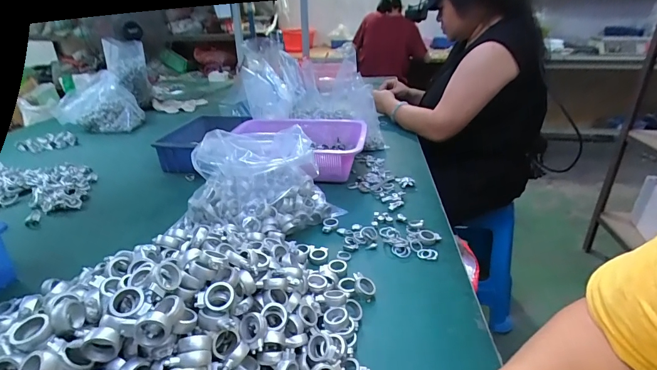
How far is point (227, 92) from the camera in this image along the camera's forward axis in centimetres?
133.4

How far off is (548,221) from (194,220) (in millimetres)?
1745

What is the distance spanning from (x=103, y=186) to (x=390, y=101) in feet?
2.484

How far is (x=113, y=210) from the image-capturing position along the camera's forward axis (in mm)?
663

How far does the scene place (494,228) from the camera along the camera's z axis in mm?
1135

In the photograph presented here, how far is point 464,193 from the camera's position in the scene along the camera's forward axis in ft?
3.457

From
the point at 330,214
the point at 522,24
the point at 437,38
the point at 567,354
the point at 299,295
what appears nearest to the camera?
the point at 567,354

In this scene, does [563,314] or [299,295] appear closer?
[563,314]

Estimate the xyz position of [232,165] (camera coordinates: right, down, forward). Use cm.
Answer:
(-12.5, -2.5, 46.5)

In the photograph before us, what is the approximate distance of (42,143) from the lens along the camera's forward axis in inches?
37.64

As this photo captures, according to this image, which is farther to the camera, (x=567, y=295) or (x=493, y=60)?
(x=567, y=295)

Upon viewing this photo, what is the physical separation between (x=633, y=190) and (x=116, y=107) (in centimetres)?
247.7

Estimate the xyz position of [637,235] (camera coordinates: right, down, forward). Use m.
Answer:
(1.134, 0.185, 1.304)

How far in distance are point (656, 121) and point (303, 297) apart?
2.660 metres

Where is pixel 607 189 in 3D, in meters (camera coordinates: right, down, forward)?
(1.171, 0.017, 1.492)

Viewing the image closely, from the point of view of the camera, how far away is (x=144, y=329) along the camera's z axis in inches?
10.83

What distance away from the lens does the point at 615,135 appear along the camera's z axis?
85.08 inches

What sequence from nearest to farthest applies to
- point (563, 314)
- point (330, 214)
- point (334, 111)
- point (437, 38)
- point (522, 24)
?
point (563, 314)
point (330, 214)
point (522, 24)
point (334, 111)
point (437, 38)

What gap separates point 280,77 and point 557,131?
1.945 meters

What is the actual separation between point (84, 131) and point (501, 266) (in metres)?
1.372

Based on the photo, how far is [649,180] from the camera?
1.288 metres

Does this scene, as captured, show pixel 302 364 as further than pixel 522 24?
No

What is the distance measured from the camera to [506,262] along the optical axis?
3.879 feet
